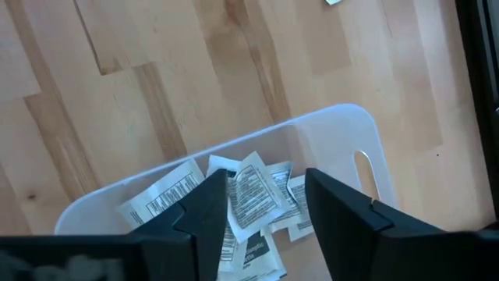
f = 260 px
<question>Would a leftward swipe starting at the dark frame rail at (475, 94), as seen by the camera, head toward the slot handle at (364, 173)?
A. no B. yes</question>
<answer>B</answer>
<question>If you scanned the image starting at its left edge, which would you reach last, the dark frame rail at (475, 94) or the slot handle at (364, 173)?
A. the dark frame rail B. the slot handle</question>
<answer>A</answer>
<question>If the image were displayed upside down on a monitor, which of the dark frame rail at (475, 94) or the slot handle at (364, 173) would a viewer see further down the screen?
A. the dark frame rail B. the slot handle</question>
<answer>A</answer>
